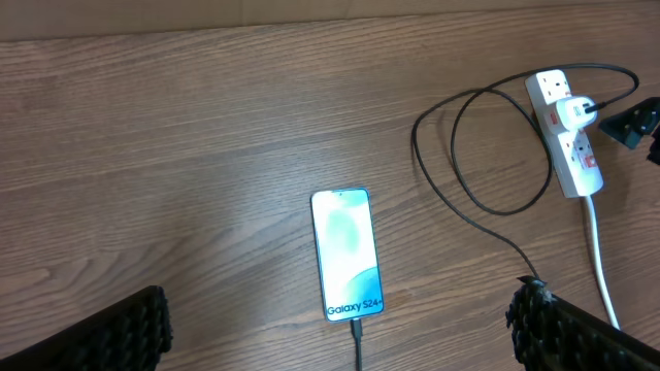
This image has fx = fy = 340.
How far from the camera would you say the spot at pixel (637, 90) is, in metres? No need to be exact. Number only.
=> 0.62
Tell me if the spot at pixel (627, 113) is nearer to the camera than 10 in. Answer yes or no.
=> no
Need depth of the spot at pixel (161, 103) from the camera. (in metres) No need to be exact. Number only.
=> 0.40
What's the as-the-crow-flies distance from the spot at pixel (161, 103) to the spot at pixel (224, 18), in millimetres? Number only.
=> 134
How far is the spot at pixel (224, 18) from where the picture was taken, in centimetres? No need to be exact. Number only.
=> 42
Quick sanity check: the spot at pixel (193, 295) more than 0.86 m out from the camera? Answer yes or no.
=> no
